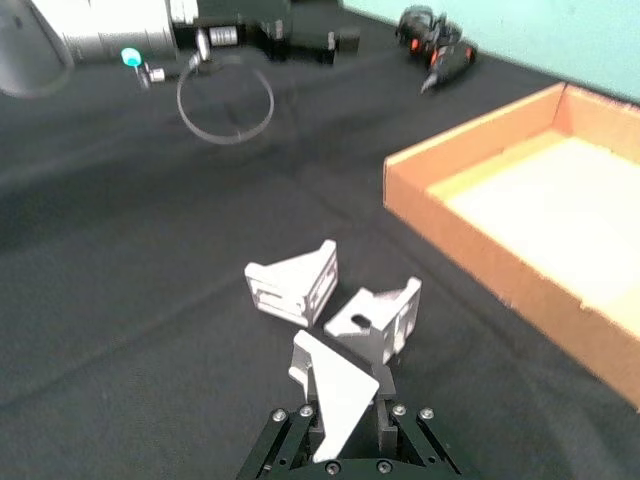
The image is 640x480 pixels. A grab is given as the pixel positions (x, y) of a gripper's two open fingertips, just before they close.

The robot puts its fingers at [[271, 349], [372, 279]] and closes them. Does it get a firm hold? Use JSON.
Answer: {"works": false, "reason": "slips"}

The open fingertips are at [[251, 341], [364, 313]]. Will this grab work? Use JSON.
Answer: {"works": false, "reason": "slips"}

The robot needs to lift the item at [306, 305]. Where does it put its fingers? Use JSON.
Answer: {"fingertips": [[243, 310], [352, 279]]}

